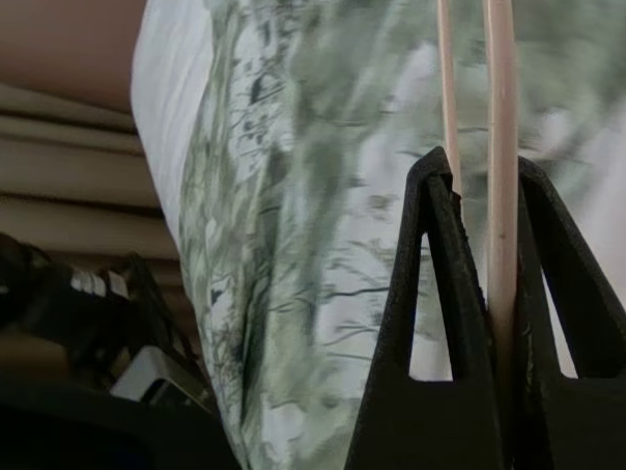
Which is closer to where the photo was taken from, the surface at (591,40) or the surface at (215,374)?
The surface at (591,40) is closer to the camera.
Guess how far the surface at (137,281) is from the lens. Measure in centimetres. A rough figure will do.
89cm or so.
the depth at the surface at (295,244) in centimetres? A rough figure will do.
About 41cm from the camera.
